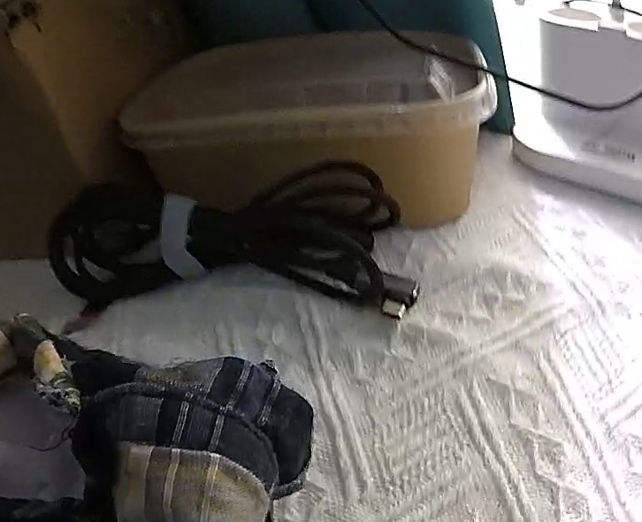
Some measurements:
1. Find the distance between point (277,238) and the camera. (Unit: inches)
~7.7 in
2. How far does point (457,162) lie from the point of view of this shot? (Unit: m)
~0.195 m
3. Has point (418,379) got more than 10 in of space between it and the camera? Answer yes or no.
no
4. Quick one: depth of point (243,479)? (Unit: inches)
~3.3 in
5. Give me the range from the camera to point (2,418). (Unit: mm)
~97 mm
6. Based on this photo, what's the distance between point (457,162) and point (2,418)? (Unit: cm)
~16.7 cm
